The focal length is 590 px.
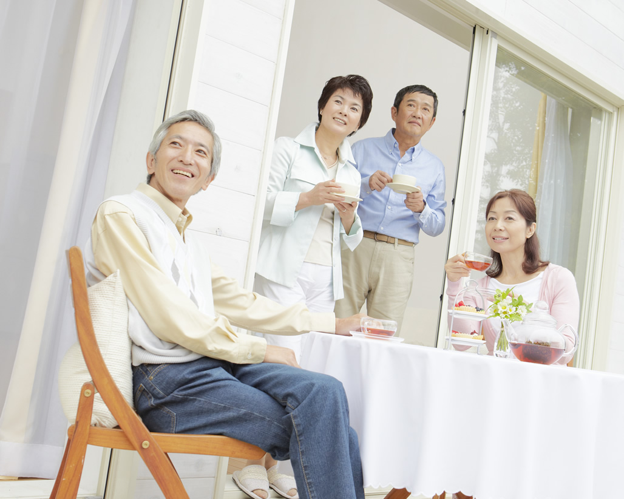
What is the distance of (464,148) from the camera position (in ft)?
11.8

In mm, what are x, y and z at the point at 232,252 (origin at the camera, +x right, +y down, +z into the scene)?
(-331, 14, 2430)

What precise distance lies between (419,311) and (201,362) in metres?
3.64

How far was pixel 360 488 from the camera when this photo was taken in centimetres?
130

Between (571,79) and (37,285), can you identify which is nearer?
(37,285)

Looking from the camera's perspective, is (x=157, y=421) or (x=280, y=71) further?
(x=280, y=71)

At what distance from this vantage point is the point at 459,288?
1.93m

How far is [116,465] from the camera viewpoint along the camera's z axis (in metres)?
2.17

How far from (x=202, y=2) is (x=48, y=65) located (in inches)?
25.3

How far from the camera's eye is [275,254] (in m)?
2.55

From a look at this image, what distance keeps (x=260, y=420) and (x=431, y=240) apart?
3.86 m

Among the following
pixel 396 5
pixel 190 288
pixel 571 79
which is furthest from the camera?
pixel 571 79

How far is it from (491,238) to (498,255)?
0.24 ft

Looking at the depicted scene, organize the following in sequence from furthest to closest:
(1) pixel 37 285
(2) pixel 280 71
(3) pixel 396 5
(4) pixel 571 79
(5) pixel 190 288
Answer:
(4) pixel 571 79
(3) pixel 396 5
(2) pixel 280 71
(1) pixel 37 285
(5) pixel 190 288

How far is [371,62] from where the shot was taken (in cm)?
527

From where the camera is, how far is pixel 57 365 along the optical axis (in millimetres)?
2150

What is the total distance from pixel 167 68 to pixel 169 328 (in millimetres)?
1391

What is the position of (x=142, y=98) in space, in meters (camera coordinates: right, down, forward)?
(-0.68, -0.61, 2.37)

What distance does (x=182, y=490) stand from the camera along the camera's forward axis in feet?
4.19

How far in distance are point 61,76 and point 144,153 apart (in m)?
0.40

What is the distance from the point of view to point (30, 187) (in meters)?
2.10

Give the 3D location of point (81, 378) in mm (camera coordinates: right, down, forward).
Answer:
(-515, 288, 1311)

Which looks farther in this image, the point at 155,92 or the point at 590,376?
the point at 155,92
